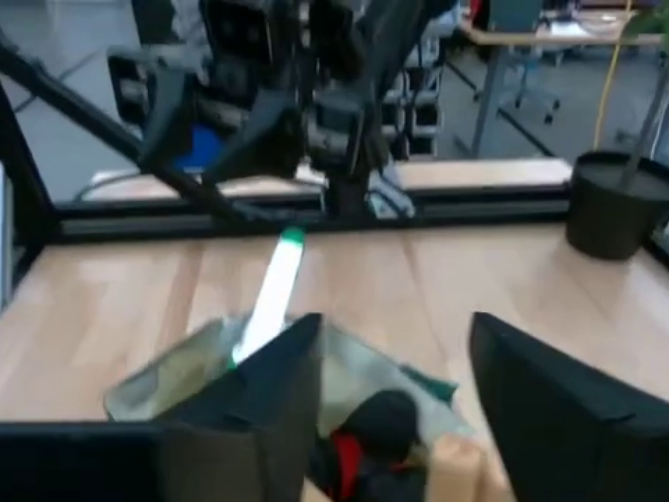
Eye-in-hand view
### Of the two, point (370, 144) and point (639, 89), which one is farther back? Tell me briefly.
My answer is point (639, 89).

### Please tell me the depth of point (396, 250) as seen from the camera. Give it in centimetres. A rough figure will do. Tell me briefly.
Depth: 54 centimetres.

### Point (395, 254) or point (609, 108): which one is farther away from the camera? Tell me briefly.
My answer is point (609, 108).

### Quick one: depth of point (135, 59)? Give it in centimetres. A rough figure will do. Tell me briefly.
Depth: 31 centimetres.

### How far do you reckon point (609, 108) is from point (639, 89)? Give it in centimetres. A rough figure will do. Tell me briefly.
About 67 centimetres apart.

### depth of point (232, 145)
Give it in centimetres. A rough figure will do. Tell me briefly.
28 centimetres.

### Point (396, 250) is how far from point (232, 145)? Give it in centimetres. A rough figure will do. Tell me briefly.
Straight line: 30 centimetres.

